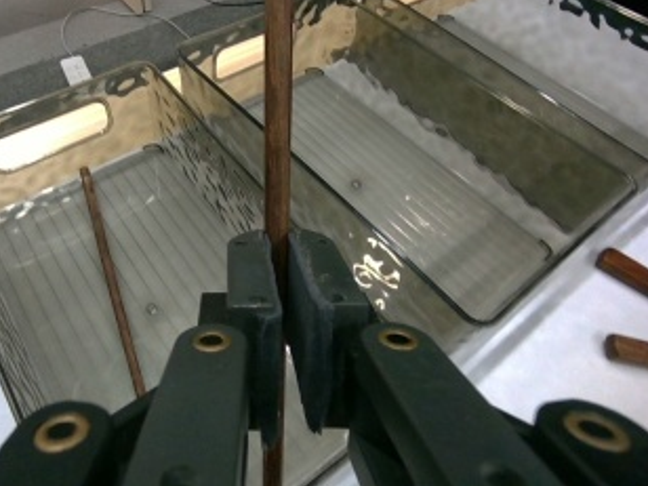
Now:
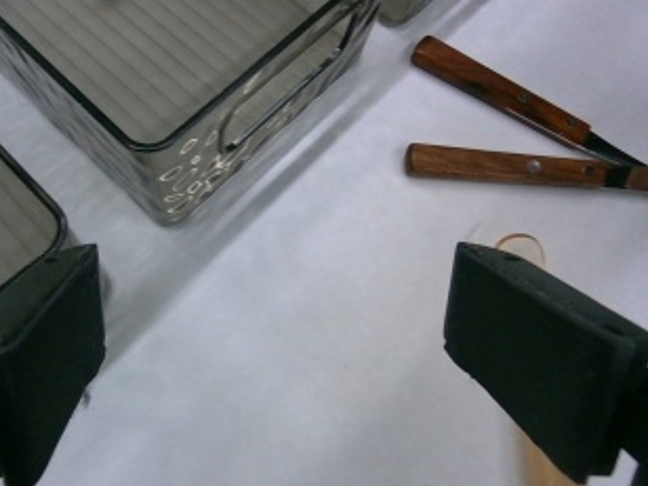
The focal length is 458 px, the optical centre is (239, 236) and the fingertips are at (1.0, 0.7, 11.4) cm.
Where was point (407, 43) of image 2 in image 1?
[588, 249]
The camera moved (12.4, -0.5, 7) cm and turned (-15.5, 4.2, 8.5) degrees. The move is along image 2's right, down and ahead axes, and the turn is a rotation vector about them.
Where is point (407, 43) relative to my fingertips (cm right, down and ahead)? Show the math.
Match in image 1: (588, 249)
Lens distortion: small
With the camera's turn undone = (588, 249) rotated by (15.5, -4.2, -8.5) degrees = (540, 76)
Disparity in x = 540 − 407 = 133 px
Pixels from centre = 540 − 239 = 301 px
Depth = (focal length × move right − pixels from centre × move ahead) / disparity = (458 × 12.4 − 301 × 7) / 133 = (5679.2 − 2107) / 133 = 3572.2 / 133 = 26.9 cm
Right of the camera = (x − centre x) × depth / focal length = (407 − 239) × 26.9 / 458 = 9.9 cm
Down from the camera = (y − centre y) × depth / focal length = (43 − 236) × 26.9 / 458 = -11.3 cm
From the fingertips = (right, down, depth) − fingertips = (9.9, -11.3, 26.9) − (1.0, 0.7, 11.4) = (8.9, -12.0, 15.5) cm
Between the fingers? no
